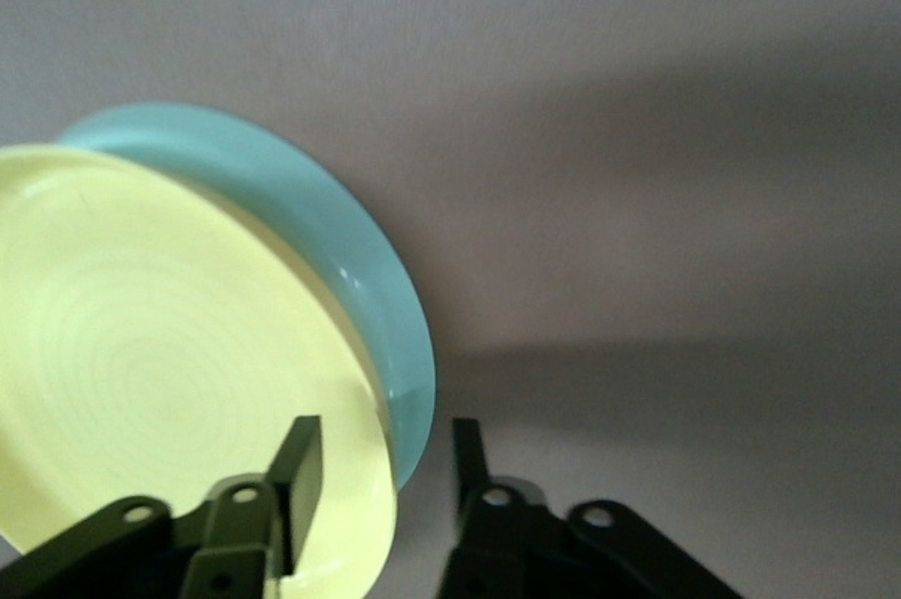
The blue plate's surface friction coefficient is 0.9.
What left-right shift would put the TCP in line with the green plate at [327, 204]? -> Estimate: 2.0 centimetres left.
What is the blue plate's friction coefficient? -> The blue plate's friction coefficient is 0.9.
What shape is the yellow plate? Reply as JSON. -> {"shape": "round"}
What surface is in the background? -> A plain grey surface
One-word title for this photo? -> Plates
